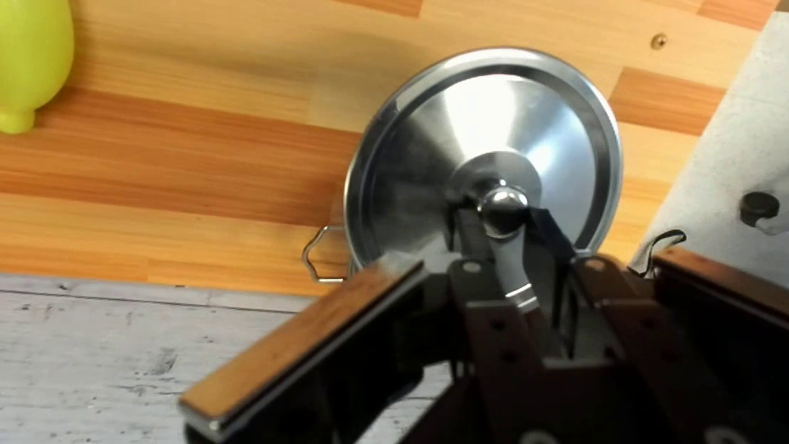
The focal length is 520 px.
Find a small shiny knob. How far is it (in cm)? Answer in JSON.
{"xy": [501, 204], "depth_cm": 17.2}
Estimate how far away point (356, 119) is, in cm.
25.7
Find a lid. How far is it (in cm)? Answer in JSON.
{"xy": [495, 128], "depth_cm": 17.6}
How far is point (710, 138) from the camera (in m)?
1.081
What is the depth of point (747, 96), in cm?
104.1
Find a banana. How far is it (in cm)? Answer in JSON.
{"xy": [18, 5], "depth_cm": 18.8}
